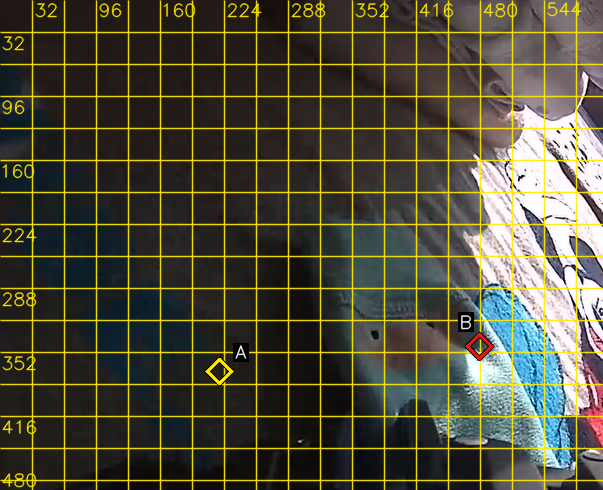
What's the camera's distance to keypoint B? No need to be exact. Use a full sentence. The estimated depth of keypoint B from the camera is 190 mm.
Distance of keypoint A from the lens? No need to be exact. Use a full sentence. The estimated depth of keypoint A from the camera is 141 mm.
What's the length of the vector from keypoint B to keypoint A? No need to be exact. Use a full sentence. The distance separating keypoint B and keypoint A is roughly 94 mm.
